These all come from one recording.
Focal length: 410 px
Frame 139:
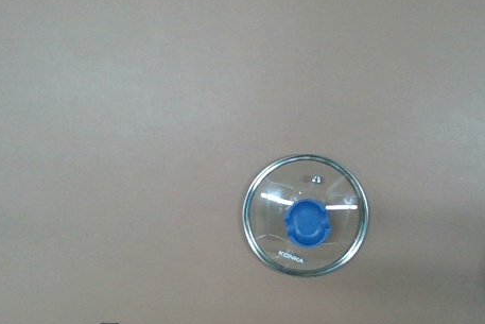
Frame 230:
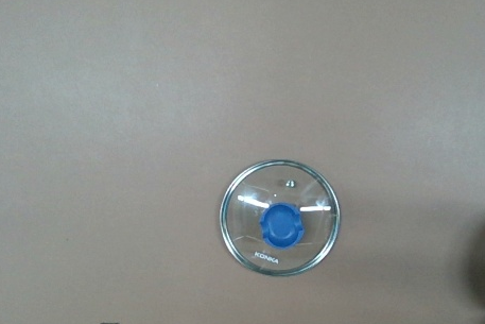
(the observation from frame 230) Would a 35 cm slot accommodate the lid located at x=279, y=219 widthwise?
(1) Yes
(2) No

1

